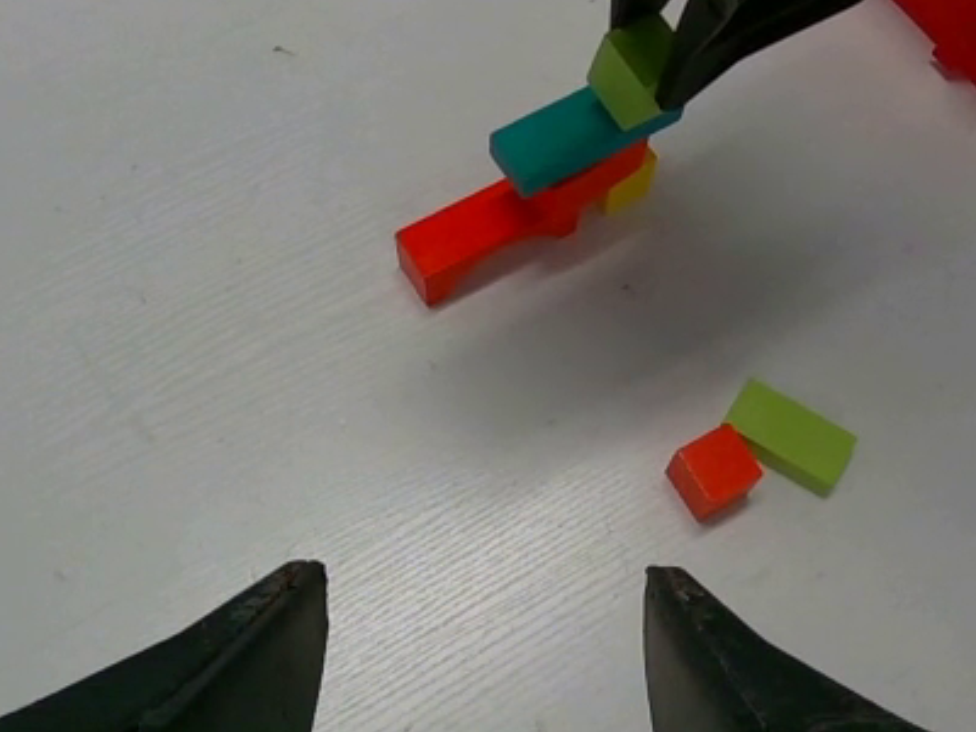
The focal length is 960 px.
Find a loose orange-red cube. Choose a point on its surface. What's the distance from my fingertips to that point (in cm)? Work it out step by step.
Where the fingertips would meet: at (480, 586), depth ≈ 14.9 cm
Loose orange-red cube: at (716, 473), depth ≈ 36.1 cm
Forward = object depth − fingertip depth = 36.1 − 14.9 = 21.2 cm
Right of the fingertips ≈ 8.2 cm
Down from the fingertips ≈ -1.9 cm
Total distance = √(forward² + right² + down²) = √(21.2² + 8.2² + (-1.9)²) = 22.8 cm
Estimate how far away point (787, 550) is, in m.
0.377
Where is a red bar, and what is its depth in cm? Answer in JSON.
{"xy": [473, 239], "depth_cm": 38.9}
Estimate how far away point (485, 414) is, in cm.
39.1
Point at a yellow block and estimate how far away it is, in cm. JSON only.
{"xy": [631, 183], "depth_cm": 41.1}
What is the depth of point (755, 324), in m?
0.409
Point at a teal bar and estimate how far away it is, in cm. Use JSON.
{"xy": [570, 134], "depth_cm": 36.3}
